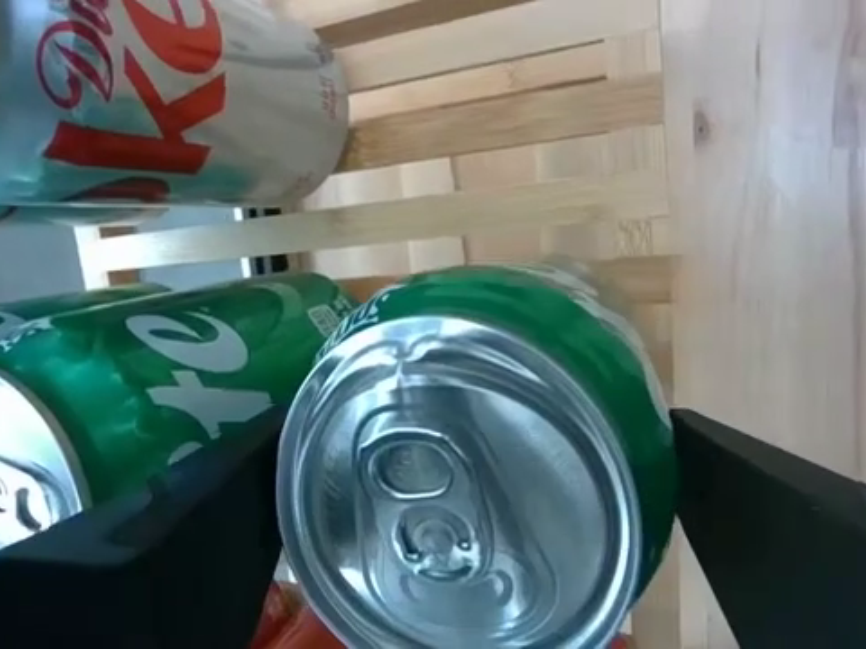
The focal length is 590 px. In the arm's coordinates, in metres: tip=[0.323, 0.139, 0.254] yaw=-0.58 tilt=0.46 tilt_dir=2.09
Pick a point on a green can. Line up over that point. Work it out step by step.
Green can: pixel (49, 422)
Going straight down, the gripper lands at: (483, 431)
Gap right in the image ≈ -0.074 m
Gap up in the image ≈ 0.002 m
Image right, in the arm's axes = (cos(yaw), sin(yaw)) = (cos(-0.58), sin(-0.58)) = (0.836, -0.548)
Image up, in the arm's axes = (-sin(yaw), cos(yaw)) = (0.548, 0.836)
Move = gap right · image right + gap up · image up = -0.074 · (0.836, -0.548) + 0.002 · (0.548, 0.836) = (-0.061, 0.042) m
Target = tip + move = (0.323, 0.139) + (-0.061, 0.042) = (0.262, 0.181) m
Length of the move = √((-0.061)² + 0.042²) = 0.074 m
Lined up already (within 0.02 m)? 0.074 ≥ 0.02, so no
